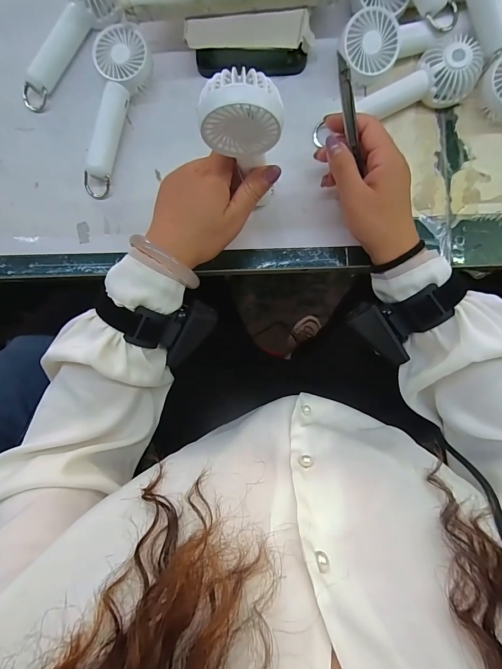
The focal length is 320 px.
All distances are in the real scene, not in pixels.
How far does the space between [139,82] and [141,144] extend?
58 millimetres

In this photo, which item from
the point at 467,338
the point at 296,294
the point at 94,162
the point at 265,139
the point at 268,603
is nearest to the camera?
the point at 268,603

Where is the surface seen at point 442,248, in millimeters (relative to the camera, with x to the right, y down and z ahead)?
(199, -89, 337)

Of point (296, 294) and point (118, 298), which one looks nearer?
point (118, 298)

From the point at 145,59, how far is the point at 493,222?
15.48 inches

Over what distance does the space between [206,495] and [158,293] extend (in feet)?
0.535

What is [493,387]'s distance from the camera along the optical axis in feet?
0.933

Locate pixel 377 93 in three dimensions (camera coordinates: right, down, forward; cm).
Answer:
(13.1, -24.8, 33.4)

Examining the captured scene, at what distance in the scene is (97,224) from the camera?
0.356m

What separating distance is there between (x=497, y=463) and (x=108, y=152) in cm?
47.4

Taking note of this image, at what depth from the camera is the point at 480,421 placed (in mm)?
288

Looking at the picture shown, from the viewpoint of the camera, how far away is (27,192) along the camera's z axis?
0.360 metres

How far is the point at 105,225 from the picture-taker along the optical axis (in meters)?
0.355

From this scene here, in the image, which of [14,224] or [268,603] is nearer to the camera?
[268,603]

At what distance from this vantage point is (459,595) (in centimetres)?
16.8

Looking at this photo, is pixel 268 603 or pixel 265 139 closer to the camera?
pixel 268 603

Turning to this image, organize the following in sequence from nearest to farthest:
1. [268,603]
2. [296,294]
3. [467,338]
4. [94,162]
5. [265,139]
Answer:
[268,603] < [265,139] < [467,338] < [94,162] < [296,294]

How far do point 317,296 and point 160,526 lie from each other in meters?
0.919

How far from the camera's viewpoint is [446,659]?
5.57 inches

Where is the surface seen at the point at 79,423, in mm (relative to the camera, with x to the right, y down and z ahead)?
(-145, 75, 275)

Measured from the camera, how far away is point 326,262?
343 mm

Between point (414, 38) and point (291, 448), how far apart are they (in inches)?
15.85

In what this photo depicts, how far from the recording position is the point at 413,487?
0.692 ft
